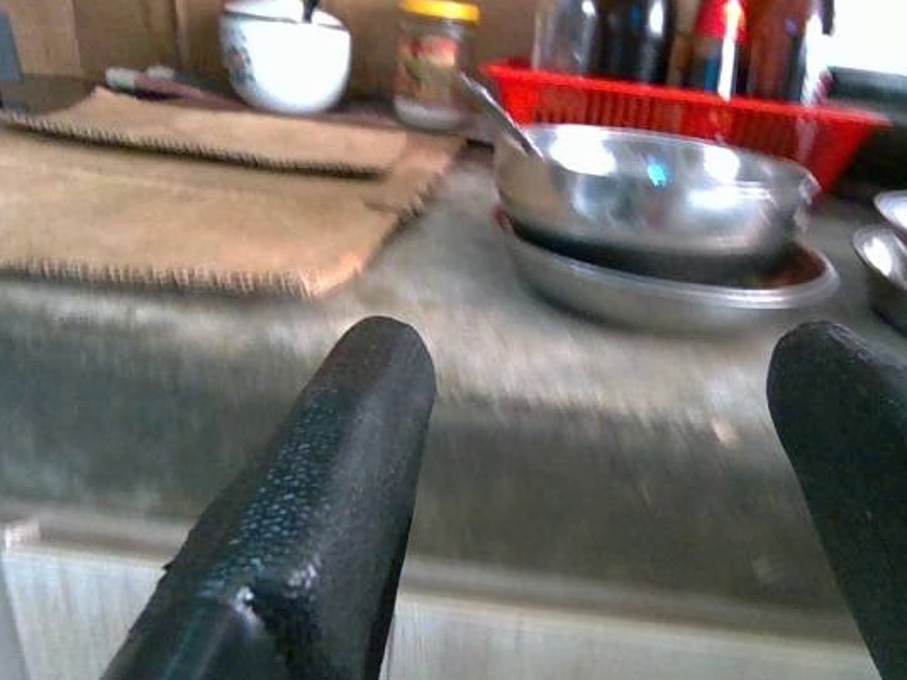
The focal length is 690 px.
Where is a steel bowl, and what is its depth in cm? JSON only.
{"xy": [639, 202], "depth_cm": 27.3}
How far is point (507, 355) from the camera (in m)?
0.260
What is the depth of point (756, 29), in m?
0.554
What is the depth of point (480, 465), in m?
0.237
